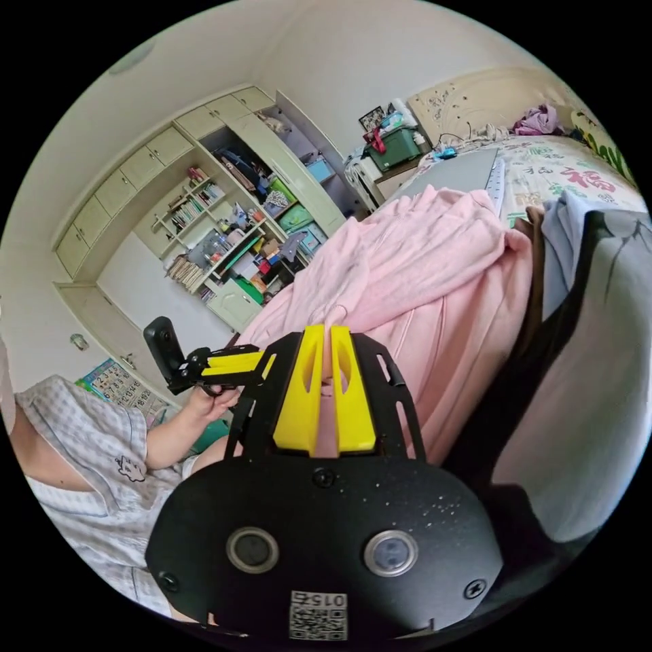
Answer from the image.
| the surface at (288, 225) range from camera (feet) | 8 |
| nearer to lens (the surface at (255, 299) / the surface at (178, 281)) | surface at (178, 281) |
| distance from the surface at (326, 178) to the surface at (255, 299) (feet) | 8 |
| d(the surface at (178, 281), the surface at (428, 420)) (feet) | 9 |
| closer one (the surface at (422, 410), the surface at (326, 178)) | surface at (422, 410) |
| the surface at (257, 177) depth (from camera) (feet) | 7 |
